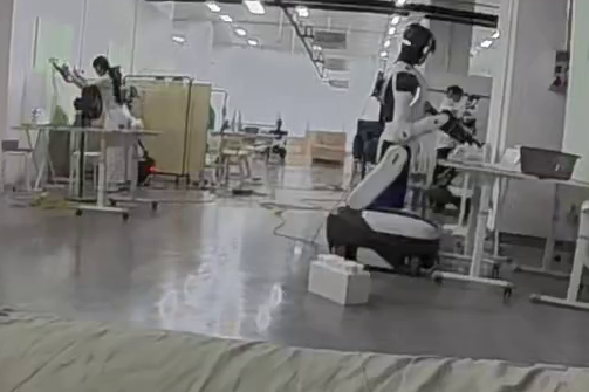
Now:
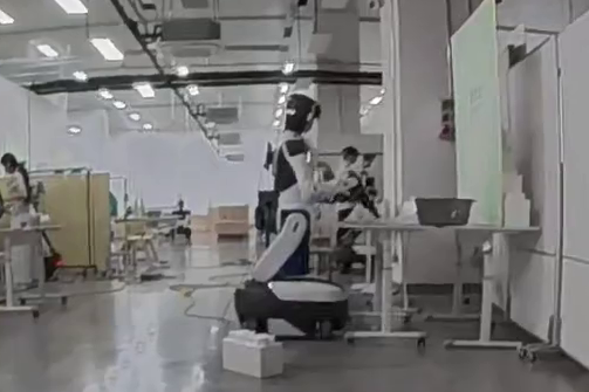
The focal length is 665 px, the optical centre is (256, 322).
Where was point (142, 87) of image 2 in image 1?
[252, 3]
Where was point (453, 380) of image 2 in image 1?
[536, 335]
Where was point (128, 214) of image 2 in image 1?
[225, 128]
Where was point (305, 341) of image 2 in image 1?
[392, 274]
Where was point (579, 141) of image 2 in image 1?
out of view
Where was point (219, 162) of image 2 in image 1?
[322, 86]
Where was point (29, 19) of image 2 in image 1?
out of view
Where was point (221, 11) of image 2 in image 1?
out of view
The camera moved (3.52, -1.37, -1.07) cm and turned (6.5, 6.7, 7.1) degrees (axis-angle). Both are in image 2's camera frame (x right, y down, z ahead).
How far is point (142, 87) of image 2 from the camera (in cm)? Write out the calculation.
Match in image 1: (252, 3)
Lens distortion: too large to triangulate
Depth by eye ≈ 726.8 cm
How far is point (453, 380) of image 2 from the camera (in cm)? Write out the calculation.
Match in image 1: (536, 335)
Lens distortion: too large to triangulate
Depth by eye ≈ 315.6 cm
